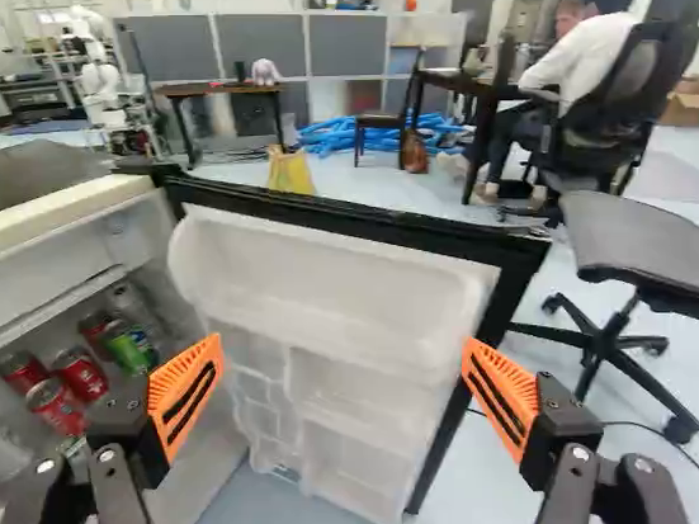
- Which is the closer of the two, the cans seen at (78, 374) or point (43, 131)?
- The cans seen at (78, 374)
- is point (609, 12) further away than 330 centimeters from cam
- No
